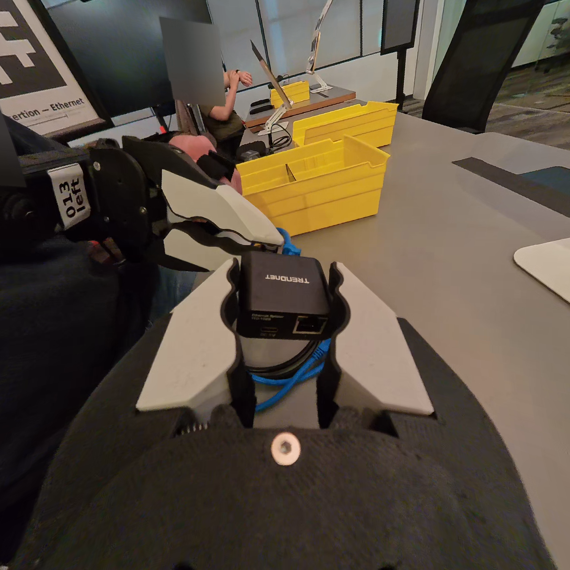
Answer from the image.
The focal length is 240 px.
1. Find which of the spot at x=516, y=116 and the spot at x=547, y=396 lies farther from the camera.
spot at x=516, y=116
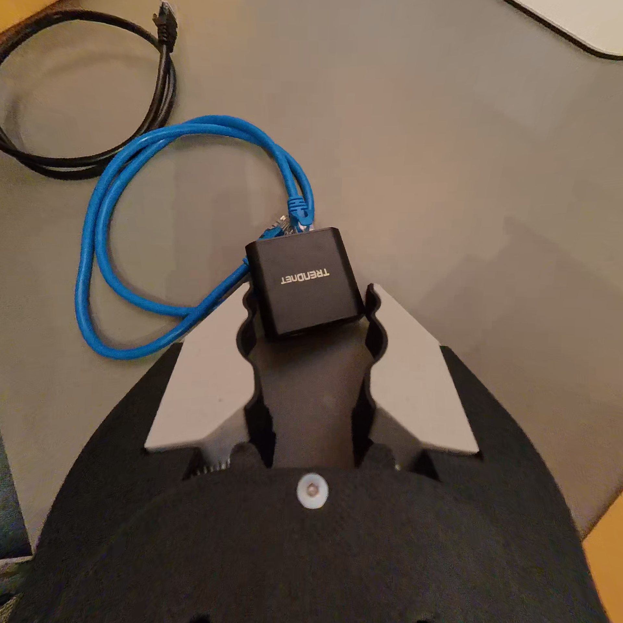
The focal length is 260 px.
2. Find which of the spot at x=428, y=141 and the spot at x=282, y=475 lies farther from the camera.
spot at x=428, y=141
